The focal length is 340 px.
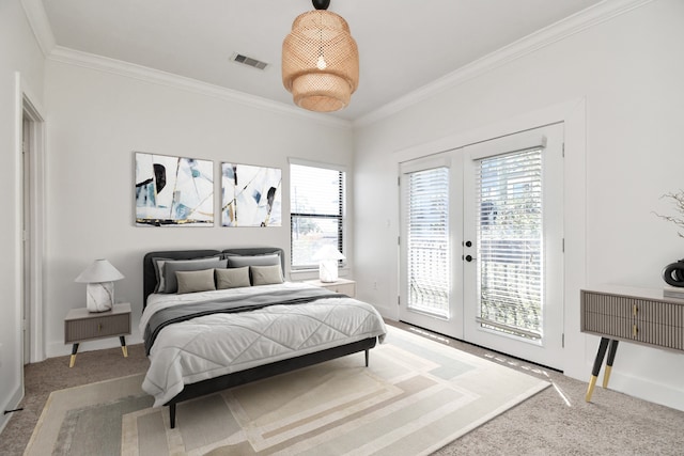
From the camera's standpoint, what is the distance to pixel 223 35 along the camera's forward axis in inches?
122

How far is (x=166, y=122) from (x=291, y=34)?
2.40 m

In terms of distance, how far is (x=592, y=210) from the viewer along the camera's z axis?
9.01 ft

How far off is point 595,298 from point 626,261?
546mm

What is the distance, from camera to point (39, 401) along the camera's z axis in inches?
96.1

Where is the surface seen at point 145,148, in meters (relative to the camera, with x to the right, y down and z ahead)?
(-2.17, -0.87, 3.77)

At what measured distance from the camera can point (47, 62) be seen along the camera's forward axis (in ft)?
10.8

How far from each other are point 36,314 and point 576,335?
15.8ft

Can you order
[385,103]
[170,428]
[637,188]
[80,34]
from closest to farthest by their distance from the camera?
[170,428] → [637,188] → [80,34] → [385,103]

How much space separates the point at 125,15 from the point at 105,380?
118 inches

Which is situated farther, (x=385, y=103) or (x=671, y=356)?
(x=385, y=103)

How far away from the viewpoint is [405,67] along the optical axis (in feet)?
12.1

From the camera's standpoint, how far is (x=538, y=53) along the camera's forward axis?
3109mm

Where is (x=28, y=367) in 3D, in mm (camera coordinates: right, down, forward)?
(-2792, 1246, 3037)

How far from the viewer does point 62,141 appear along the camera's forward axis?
336cm

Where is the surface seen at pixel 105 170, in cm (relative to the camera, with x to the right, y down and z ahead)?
(-246, -60, 355)

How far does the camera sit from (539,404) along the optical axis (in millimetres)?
2406

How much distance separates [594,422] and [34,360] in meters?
4.56

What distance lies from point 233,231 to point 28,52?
244 cm

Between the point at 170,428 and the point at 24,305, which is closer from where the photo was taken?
the point at 170,428

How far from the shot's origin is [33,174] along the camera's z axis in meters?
3.17

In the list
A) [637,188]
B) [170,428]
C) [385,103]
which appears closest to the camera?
[170,428]

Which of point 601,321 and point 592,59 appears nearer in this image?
point 601,321
